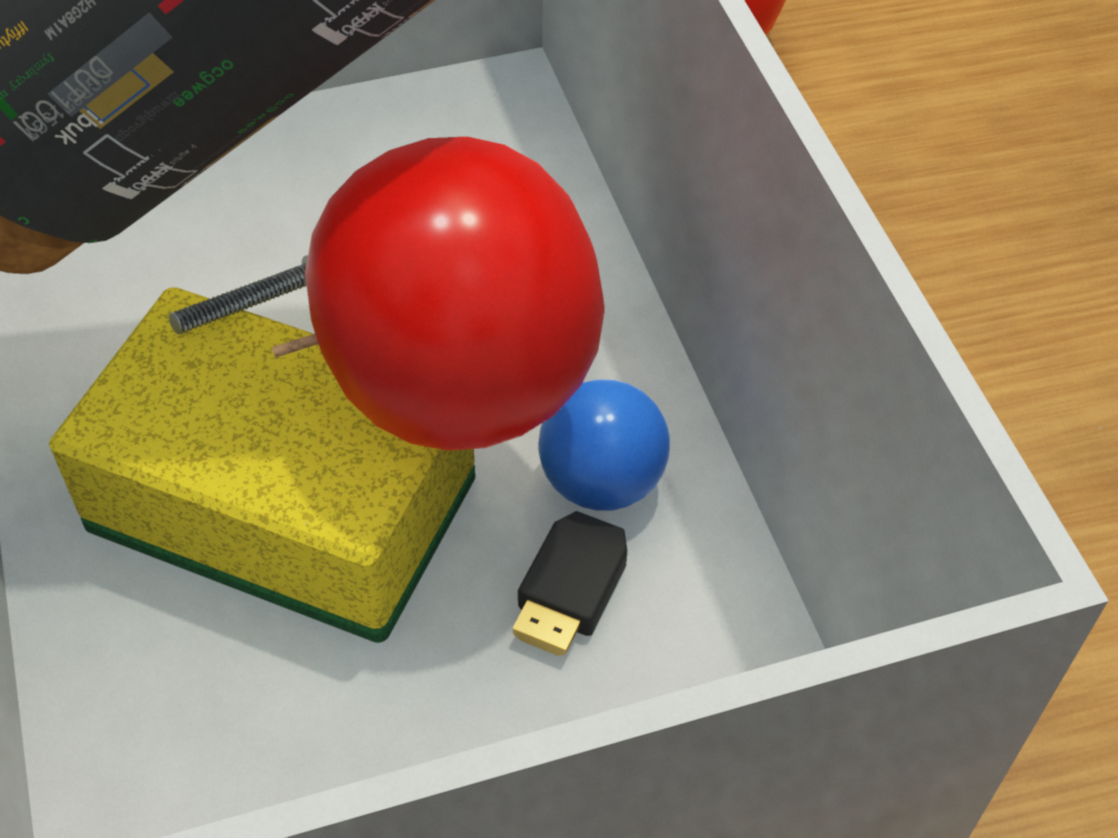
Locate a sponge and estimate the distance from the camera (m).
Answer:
(256, 470), 0.358 m

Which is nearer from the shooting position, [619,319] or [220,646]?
[220,646]

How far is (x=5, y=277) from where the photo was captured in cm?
44.6

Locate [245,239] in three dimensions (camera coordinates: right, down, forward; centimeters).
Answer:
(-9.3, -5.3, 45.6)

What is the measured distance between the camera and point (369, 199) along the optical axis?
1.049ft

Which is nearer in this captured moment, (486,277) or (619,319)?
(486,277)

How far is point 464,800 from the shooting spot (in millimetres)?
233

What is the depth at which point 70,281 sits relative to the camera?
0.45 meters

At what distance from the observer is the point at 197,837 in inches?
8.81

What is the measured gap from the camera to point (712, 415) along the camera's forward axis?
419 mm

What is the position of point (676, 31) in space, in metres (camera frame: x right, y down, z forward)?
(0.029, -0.095, 0.375)

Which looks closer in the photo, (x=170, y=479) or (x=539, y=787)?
(x=539, y=787)

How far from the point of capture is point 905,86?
0.51 metres

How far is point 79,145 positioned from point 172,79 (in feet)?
0.08

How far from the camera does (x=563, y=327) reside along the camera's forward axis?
0.32 metres

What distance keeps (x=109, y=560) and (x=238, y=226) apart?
0.388 ft

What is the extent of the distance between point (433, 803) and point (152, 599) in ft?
0.57

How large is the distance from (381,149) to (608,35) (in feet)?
0.29

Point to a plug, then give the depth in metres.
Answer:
(570,582), 0.376 metres
